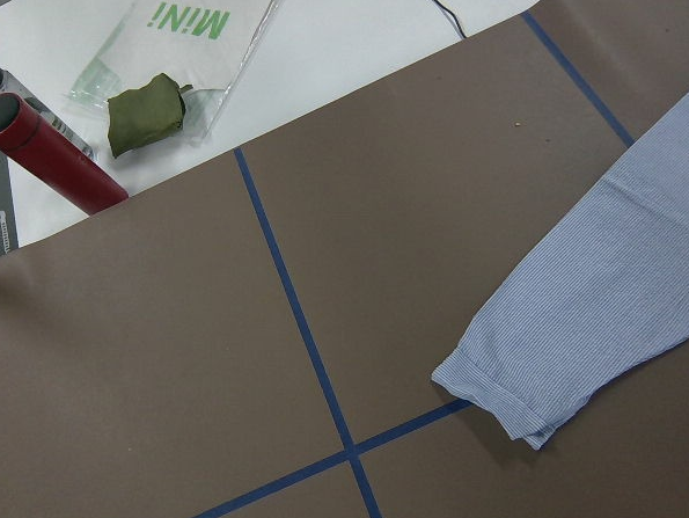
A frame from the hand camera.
| the spot at column 74, row 364 range from camera (centimetres) | 61.5 |
| the spot at column 419, row 355 range from camera (centimetres) | 53.9 |
| the spot at column 353, row 19 range from camera (centimetres) | 87.7 |
| the spot at column 598, row 351 range from camera (centimetres) | 50.3 |
| the spot at column 486, row 61 range from camera (centimetres) | 66.2 |
| the spot at column 473, row 82 range from camera (centimetres) | 65.4 |
| the spot at column 598, row 351 to the spot at column 353, row 19 dist (centimetres) | 64.3 |
